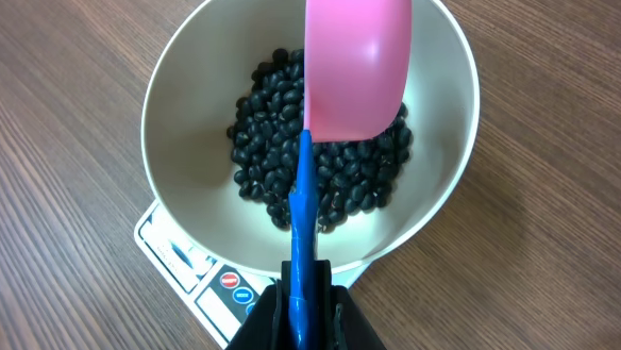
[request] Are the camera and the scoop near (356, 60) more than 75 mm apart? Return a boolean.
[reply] True
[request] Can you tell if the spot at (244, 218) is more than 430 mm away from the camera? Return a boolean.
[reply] False
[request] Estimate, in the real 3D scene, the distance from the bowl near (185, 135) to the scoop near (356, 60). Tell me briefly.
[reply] Estimated: 132 mm.
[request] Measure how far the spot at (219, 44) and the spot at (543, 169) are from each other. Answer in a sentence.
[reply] It's about 227 mm.
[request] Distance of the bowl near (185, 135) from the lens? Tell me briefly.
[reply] Estimated at 208 mm.
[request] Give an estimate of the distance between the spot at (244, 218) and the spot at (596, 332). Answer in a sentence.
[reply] I get 221 mm.
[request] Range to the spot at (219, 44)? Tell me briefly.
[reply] Estimated at 211 mm.
